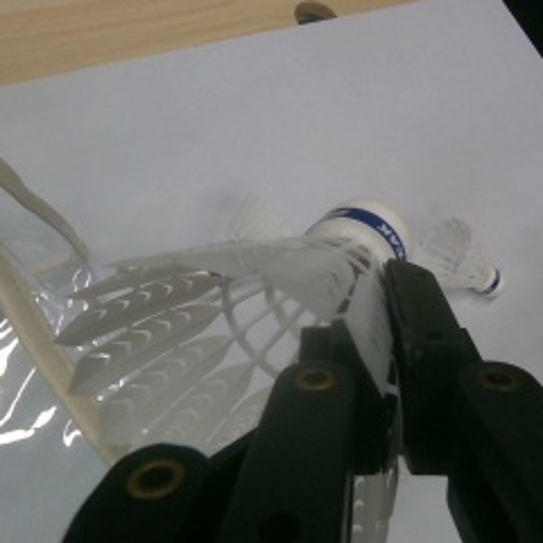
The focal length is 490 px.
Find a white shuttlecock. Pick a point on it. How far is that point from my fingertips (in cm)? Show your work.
Where the fingertips would meet: pixel (372, 303), depth: about 11.4 cm
White shuttlecock: pixel (444, 254), depth: about 44.1 cm
Forward = object depth - fingertip depth = 44.1 - 11.4 = 32.7 cm
Right of the fingertips: about 9.2 cm
Down from the fingertips: about -2.3 cm
Straight-line distance = sqrt(forward^2 + right^2 + down^2) = sqrt(32.7^2 + 9.2^2 + (-2.3)^2) = 34.0 cm
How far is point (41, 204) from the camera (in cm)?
33.6
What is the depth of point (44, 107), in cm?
36.4
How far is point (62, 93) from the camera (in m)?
0.371
